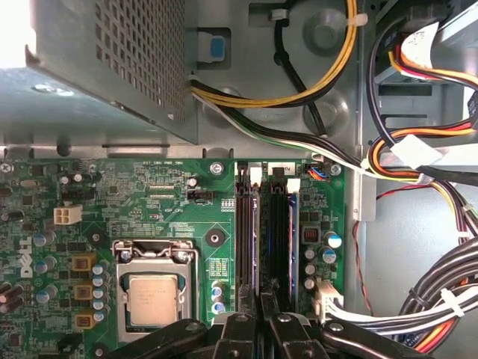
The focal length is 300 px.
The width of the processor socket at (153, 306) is 1.2 inches.
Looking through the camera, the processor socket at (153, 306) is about 7.2 inches away.
